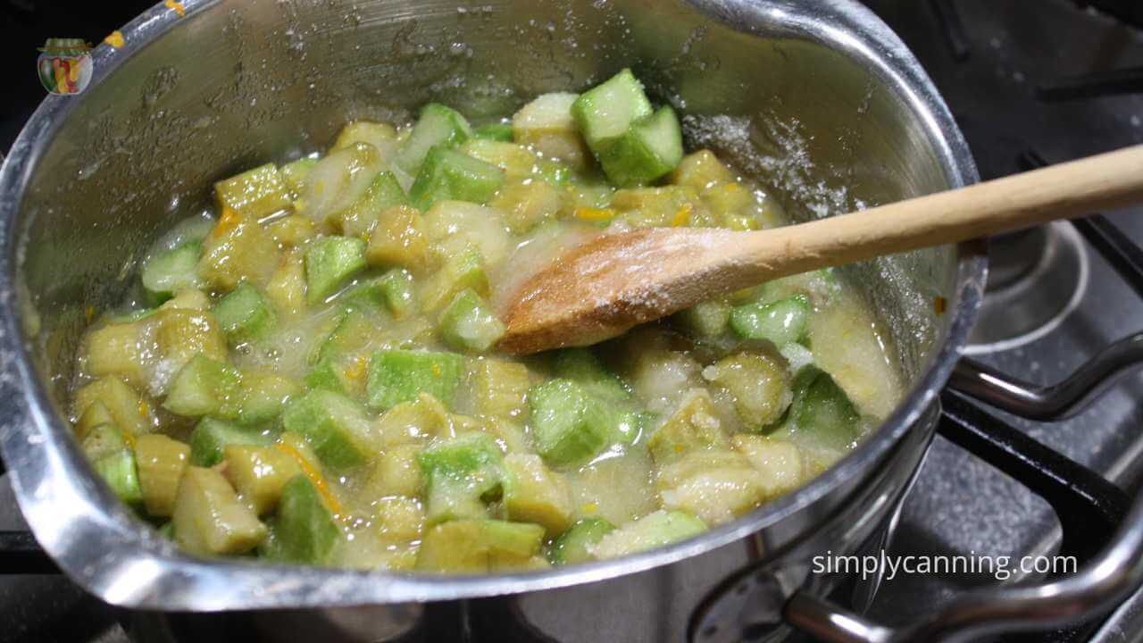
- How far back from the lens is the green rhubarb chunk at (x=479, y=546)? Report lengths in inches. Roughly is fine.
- 13 inches
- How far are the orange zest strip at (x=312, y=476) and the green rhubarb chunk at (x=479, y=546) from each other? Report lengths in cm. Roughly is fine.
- 5 centimeters
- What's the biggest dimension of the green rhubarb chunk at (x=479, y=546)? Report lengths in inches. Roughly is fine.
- 1 inch
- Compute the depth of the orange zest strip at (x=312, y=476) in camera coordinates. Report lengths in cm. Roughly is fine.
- 35 centimeters
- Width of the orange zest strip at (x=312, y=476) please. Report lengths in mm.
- 3 millimeters
